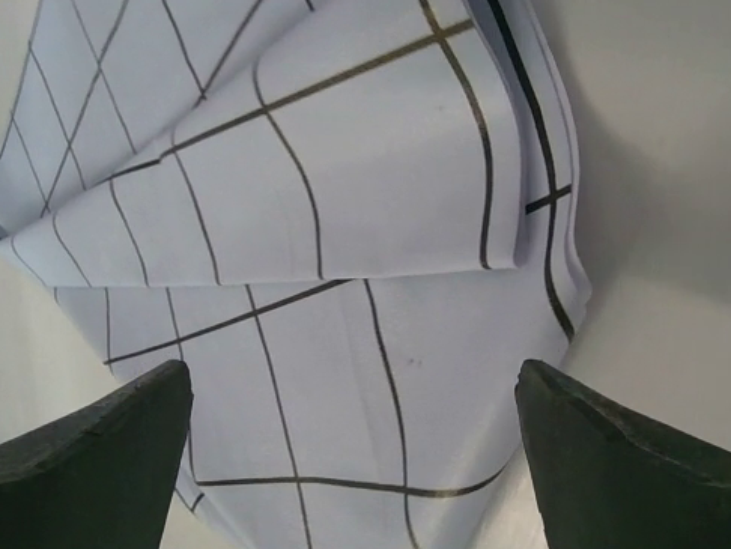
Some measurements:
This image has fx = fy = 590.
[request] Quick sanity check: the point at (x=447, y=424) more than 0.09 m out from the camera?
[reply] yep
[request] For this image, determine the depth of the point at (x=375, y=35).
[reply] about 17.8 cm
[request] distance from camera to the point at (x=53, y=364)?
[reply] about 53.8 cm
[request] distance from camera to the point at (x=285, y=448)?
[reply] about 28.1 cm
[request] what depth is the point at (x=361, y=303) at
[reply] about 23.0 cm
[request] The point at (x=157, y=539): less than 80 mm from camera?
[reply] nope
